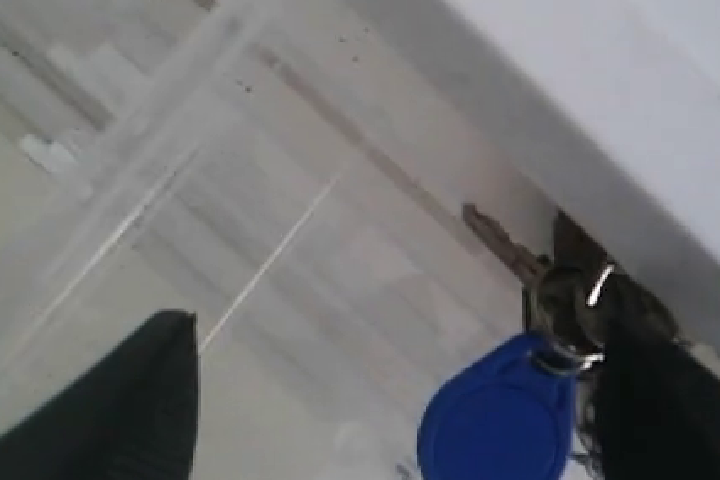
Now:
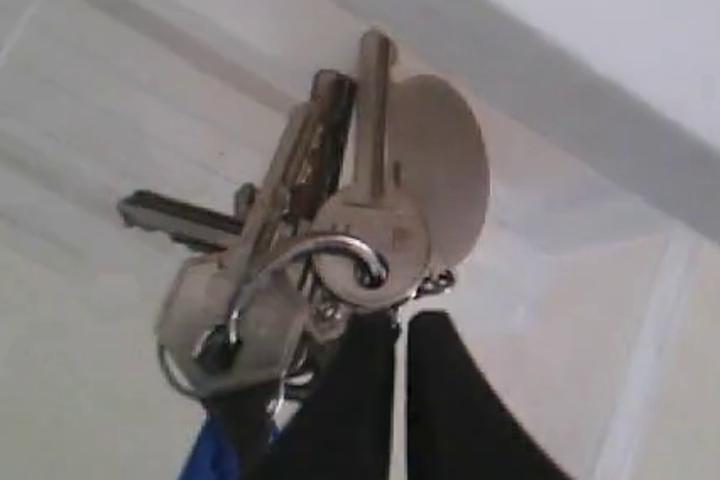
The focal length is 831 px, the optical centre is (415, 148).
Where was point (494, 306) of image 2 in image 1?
hidden
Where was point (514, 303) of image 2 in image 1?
hidden
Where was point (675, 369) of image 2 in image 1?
out of view
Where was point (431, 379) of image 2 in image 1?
on the gripper
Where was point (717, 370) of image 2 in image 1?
out of view
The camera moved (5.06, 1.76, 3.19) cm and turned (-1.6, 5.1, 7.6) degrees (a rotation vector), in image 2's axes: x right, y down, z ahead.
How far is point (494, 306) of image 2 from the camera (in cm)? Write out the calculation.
In image 1: hidden, so can't triangulate
Depth by eye ≈ 34.6 cm
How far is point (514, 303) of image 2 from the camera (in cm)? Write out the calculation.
In image 1: hidden, so can't triangulate
Depth by eye ≈ 35.1 cm
